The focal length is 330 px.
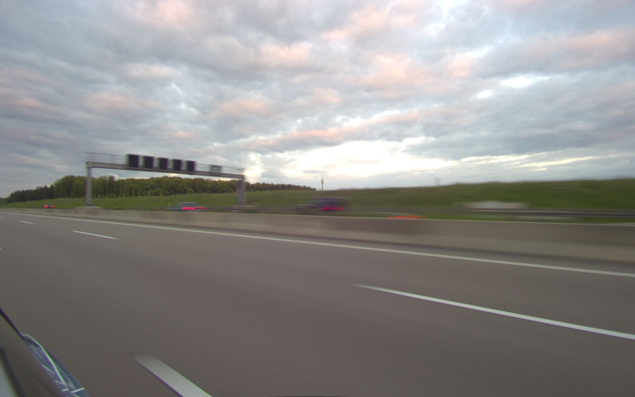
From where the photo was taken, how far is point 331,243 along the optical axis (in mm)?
10948

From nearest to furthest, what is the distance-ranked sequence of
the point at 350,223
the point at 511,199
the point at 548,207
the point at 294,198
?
the point at 350,223 → the point at 548,207 → the point at 511,199 → the point at 294,198

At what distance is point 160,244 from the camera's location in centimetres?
1161

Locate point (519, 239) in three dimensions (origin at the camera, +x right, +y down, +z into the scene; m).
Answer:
(5.22, 1.04, 8.33)

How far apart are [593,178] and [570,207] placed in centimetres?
479

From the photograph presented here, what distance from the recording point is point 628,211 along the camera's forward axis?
2271 centimetres

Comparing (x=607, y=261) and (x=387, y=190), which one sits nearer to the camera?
(x=607, y=261)

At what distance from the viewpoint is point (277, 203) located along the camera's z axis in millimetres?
48321

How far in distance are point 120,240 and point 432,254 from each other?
39.1 feet

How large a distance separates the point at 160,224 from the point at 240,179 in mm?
29656

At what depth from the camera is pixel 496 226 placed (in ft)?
28.6

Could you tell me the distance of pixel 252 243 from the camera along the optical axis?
1143cm

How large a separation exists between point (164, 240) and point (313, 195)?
1313 inches

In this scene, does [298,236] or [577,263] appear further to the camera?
[298,236]

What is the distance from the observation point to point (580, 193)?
26.0 meters

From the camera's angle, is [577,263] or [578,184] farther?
[578,184]

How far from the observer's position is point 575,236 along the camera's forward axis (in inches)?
301

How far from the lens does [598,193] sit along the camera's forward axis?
25.4 metres

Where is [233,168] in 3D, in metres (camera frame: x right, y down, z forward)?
(-11.81, -4.19, 49.54)

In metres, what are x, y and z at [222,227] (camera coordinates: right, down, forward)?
(-4.59, 1.50, 16.81)

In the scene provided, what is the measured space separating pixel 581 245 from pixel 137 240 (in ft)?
46.9

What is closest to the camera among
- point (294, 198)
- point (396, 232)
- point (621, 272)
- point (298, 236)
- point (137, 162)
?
point (621, 272)

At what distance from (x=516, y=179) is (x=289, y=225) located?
26.9m
